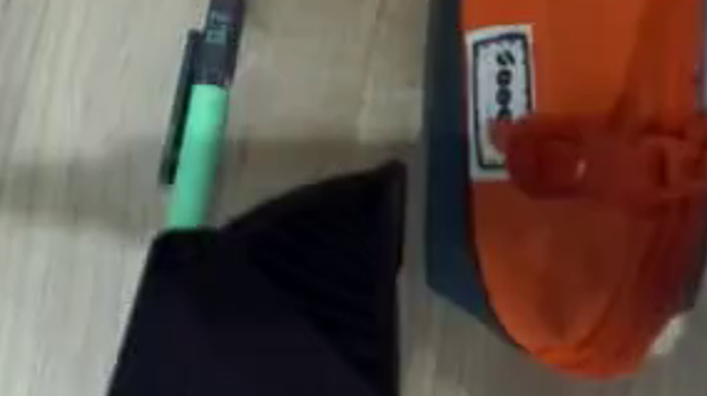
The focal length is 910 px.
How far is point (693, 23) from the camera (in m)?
0.17
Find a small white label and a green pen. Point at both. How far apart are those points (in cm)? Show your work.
Small white label: at (501, 43), depth: about 21.5 cm
Green pen: at (197, 133), depth: about 24.7 cm
Gap in the image plane: about 8.2 cm
Depth gap = 24.7 - 21.5 = 3.2 cm
Distance = sqrt(gap in the image plane^2 + depth gap^2) = sqrt(8.2^2 + 3.2^2) = 8.8 cm
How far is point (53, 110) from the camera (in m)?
0.25
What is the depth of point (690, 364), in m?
0.26
